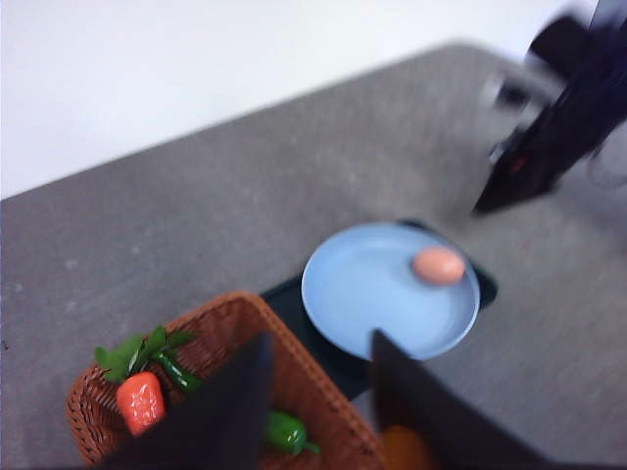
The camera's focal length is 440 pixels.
which farther the green pepper at pixel (283,429) vs point (417,23)	point (417,23)
which farther point (352,57) vs point (101,427)	point (352,57)
which farther point (250,451) vs point (267,16)	point (267,16)
which farther point (260,73) vs point (175,354)	point (260,73)
real distance point (250,451) to the green pepper at pixel (283,429)	0.31 m
